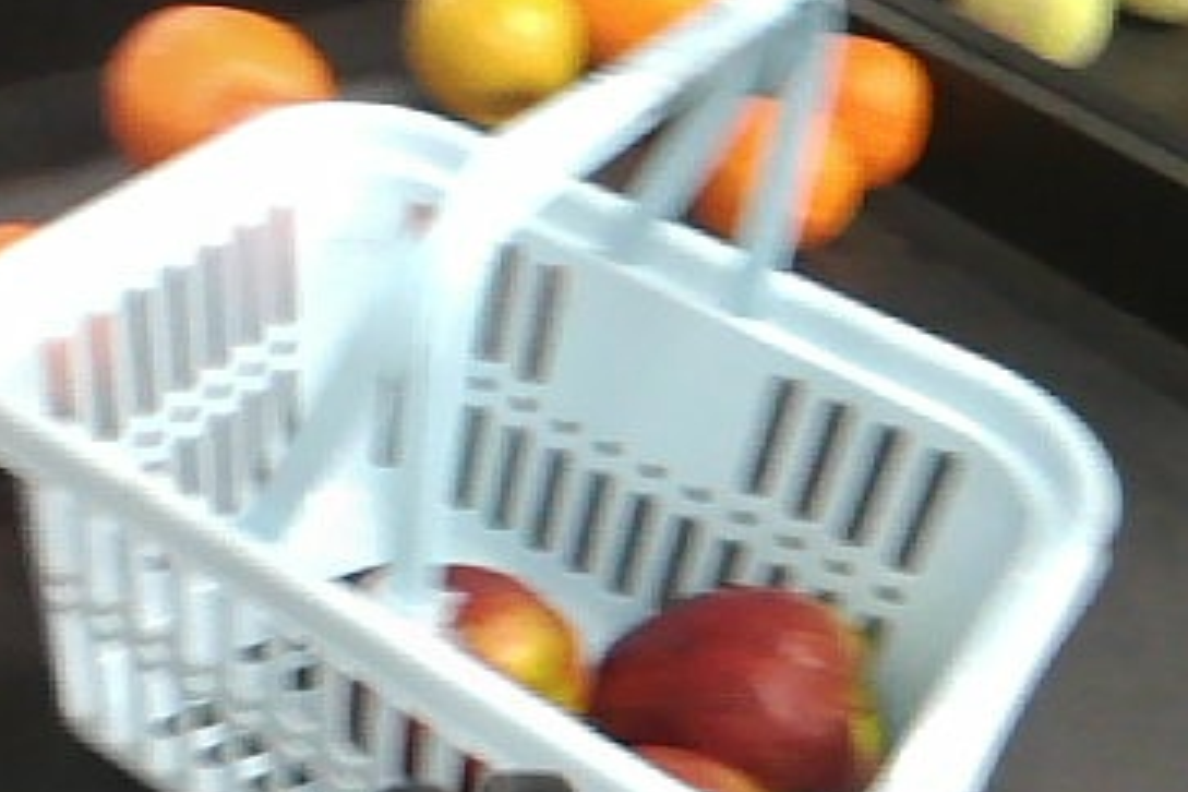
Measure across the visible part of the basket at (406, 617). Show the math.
Actual size ~ 25.0 cm
Edges: (137, 776), (901, 325)
Apparent size = sqrt((901 - 137)**2 + (776 - 325)**2) = 887 px
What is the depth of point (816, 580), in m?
0.477
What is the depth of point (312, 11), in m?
0.869
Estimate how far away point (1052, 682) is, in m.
0.564
